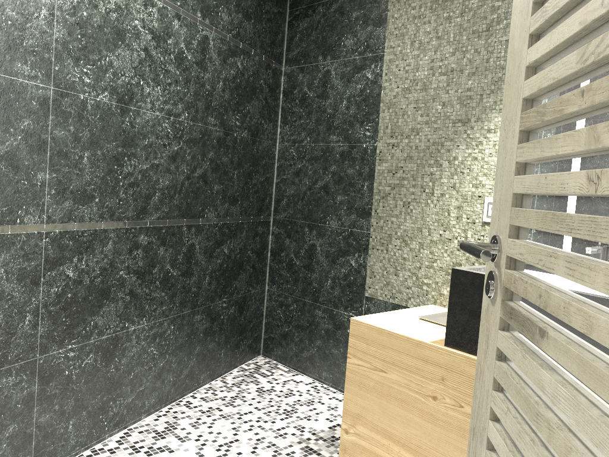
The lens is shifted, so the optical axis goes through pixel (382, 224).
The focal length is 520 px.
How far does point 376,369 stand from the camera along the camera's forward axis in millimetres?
2335

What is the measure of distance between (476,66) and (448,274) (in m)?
1.12

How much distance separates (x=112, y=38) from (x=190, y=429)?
6.45 feet

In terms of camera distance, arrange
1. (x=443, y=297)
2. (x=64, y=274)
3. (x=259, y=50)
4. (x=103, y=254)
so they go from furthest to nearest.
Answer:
(x=259, y=50) → (x=443, y=297) → (x=103, y=254) → (x=64, y=274)

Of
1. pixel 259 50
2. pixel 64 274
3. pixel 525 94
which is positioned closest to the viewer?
pixel 525 94

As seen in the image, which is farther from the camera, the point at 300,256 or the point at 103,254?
the point at 300,256

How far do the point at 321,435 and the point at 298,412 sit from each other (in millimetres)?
305

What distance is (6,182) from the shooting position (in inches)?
76.0

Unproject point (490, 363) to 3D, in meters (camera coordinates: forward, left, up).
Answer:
(1.14, -0.24, -0.30)

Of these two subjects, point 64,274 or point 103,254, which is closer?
point 64,274

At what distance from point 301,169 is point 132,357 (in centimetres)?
167

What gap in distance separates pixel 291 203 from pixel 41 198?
73.4 inches

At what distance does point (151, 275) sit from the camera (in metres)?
2.74

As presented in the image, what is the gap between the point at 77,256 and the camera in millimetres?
2273

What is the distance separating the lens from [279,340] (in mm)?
3875

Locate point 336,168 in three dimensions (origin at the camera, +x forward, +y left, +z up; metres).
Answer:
(3.48, 0.31, 0.37)

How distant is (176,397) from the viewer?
3055 mm

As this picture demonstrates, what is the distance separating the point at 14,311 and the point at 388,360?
1.50 m

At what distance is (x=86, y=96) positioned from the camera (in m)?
2.23

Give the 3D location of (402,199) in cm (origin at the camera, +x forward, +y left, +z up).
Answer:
(309, -12, 15)

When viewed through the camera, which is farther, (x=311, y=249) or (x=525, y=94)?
(x=311, y=249)

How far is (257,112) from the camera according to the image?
3597 millimetres

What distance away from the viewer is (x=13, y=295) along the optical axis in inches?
78.9
